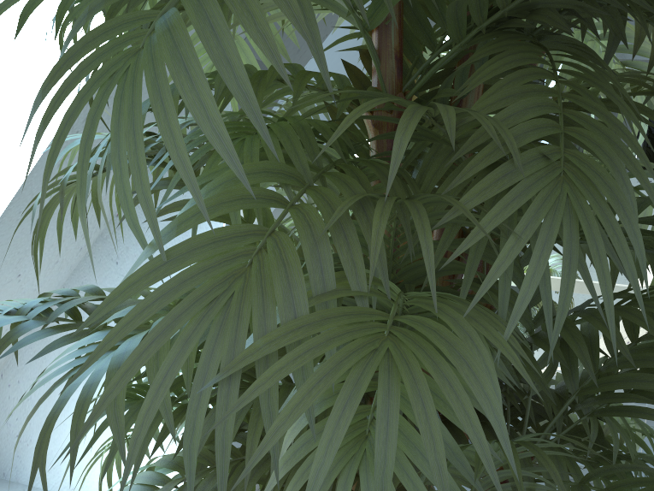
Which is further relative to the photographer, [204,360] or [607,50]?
[607,50]

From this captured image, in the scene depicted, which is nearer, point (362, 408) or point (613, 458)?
point (362, 408)

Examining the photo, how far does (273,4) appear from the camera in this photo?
773 mm

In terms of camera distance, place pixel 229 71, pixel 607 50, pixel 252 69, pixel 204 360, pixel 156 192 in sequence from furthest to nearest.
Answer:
pixel 156 192, pixel 607 50, pixel 252 69, pixel 229 71, pixel 204 360

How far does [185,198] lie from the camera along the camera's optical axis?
2163 mm

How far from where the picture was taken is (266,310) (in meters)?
0.36

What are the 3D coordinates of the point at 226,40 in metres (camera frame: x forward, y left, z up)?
(0.38, 0.05, 0.10)

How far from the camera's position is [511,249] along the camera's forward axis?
40 centimetres

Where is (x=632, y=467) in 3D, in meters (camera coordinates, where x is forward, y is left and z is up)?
(0.60, -0.25, -0.18)

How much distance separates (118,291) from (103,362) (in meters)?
0.14

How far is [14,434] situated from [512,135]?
7.79ft

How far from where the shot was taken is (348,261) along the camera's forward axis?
15.6 inches

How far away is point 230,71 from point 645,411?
49 cm

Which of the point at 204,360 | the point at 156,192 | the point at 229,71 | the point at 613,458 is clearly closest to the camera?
the point at 204,360

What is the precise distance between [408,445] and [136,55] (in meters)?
0.27

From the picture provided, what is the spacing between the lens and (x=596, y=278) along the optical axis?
1.78 m

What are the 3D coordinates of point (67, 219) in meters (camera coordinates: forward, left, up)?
(2.07, 0.70, 0.07)

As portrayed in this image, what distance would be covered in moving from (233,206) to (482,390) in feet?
0.52

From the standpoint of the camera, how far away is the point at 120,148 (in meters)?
0.39

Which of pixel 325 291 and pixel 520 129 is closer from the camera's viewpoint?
pixel 325 291

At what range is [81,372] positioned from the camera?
0.37 metres

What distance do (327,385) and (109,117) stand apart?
1.68 metres

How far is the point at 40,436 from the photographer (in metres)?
0.47
